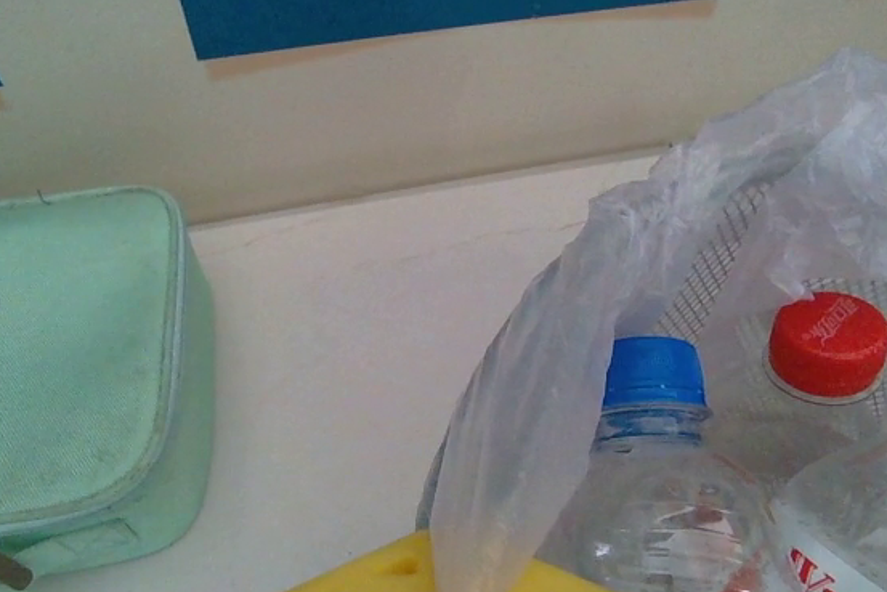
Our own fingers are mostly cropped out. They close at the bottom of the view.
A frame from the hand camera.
State the lateral offset of the blue cap at 655,371 with respect to the gripper tips. No need to be exact.
Answer: 2 inches to the right.
Is the red cap at 828,344 left or right of the gripper, and by how much? No need to be exact.
Answer: 4 inches to the right.
What forward distance along the gripper's pointing direction separates the fingertips from the red cap at 828,344? No need to be exact.
Answer: 3 inches.
Please tell me the depth of the blue cap at 655,371 as seen from the camera. No need to be exact.
Answer: 6 inches.
